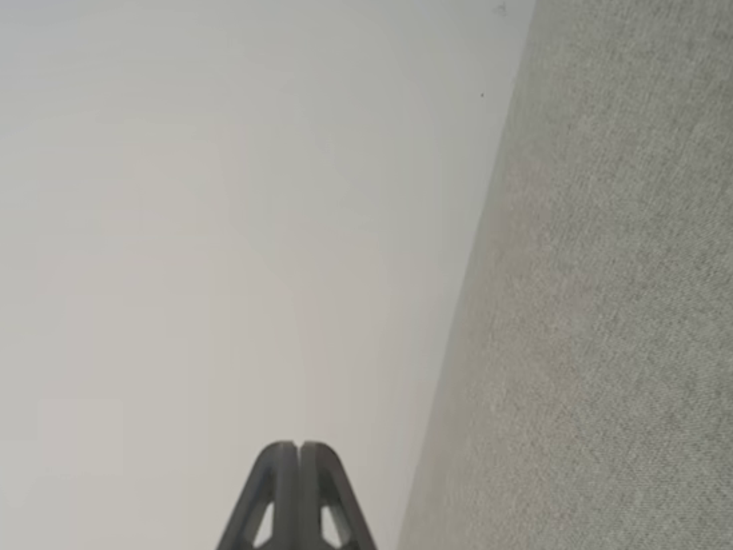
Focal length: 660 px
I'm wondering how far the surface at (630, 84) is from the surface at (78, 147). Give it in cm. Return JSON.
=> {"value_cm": 38.7}
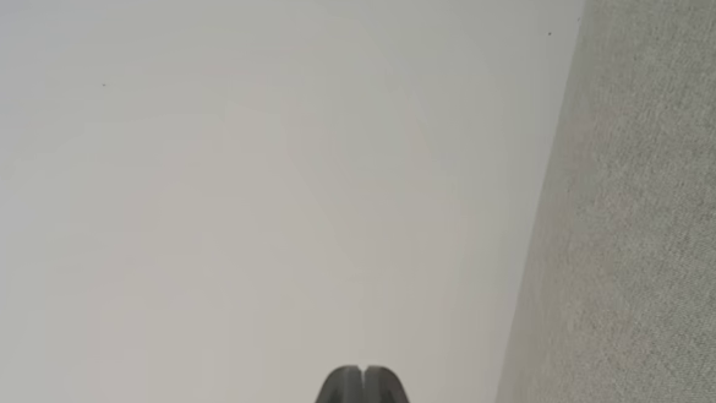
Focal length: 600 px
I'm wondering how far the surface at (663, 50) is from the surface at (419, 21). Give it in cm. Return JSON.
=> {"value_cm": 31.0}
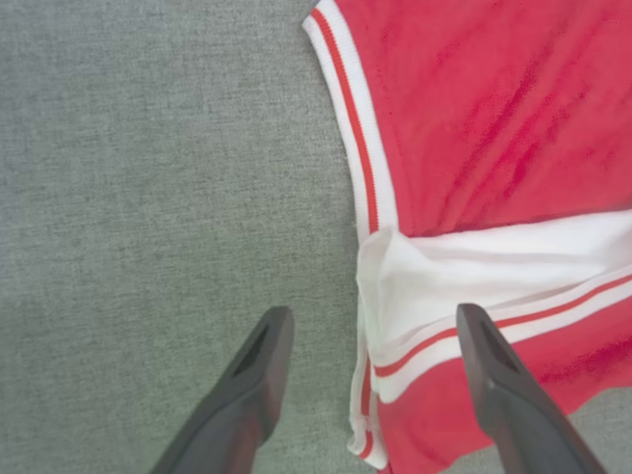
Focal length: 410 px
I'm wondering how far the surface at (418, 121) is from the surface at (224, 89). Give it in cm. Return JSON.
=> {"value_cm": 8.1}
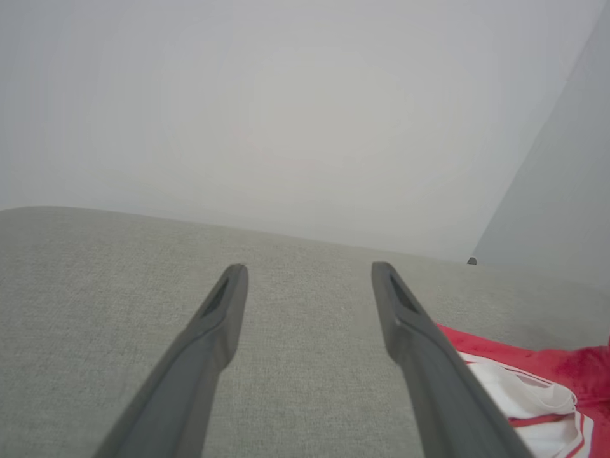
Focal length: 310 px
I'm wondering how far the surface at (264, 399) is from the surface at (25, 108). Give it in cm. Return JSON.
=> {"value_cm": 67.0}
